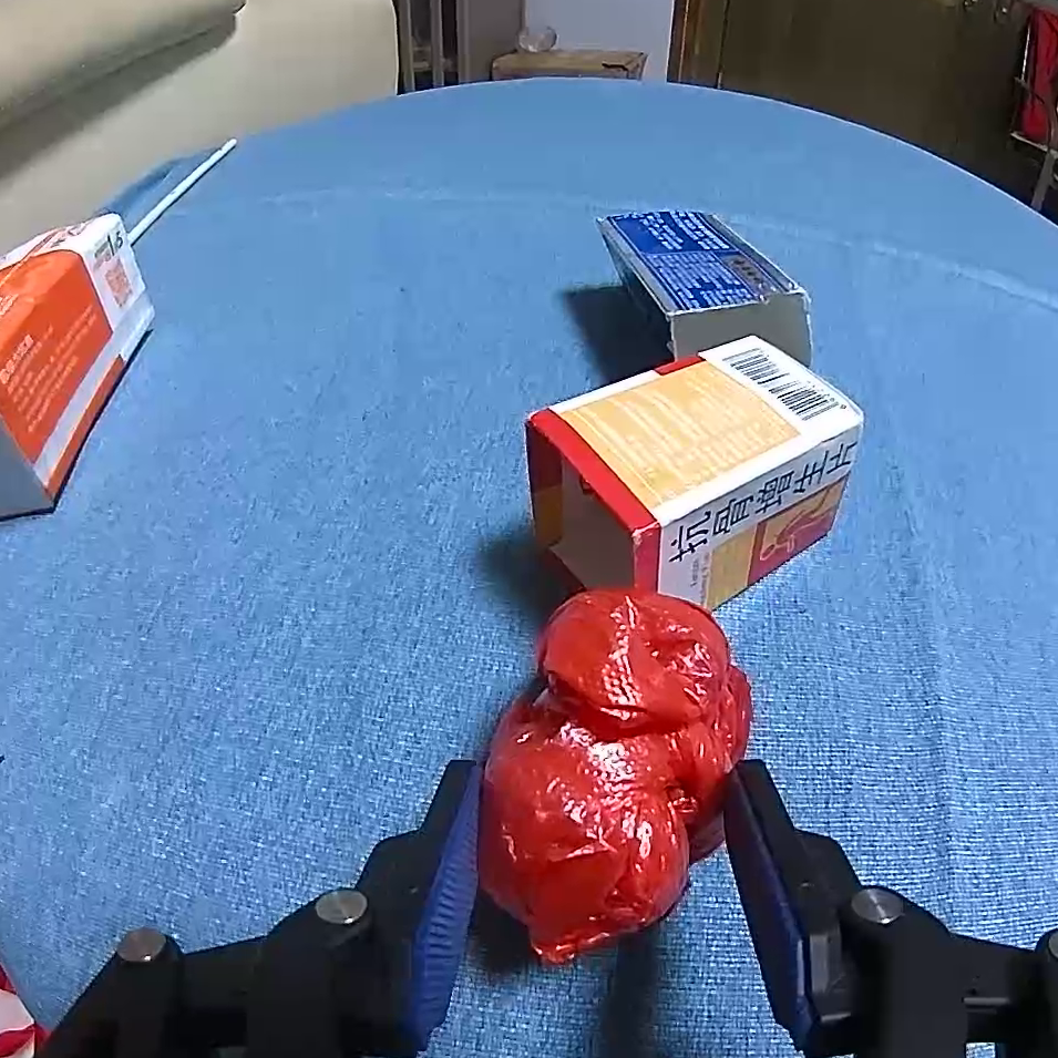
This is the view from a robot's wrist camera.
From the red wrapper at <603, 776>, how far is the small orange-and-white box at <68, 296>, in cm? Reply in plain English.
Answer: The straight-line distance between the red wrapper at <603, 776> and the small orange-and-white box at <68, 296> is 26.2 cm.
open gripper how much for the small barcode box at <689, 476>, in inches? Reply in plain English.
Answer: From the image, the width of the small barcode box at <689, 476> is estimated at 2.4 in.
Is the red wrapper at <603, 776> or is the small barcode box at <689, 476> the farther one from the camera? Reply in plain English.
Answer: Looking at the red wrapper at <603, 776> and the small barcode box at <689, 476>, the one further back is the small barcode box.
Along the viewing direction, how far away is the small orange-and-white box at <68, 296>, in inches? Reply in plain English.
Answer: Seen from the camera, the small orange-and-white box at <68, 296> lies at a depth of 7.2 in.
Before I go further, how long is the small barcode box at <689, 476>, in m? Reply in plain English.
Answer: Judging from the image, the small barcode box at <689, 476> is about 0.091 m long.
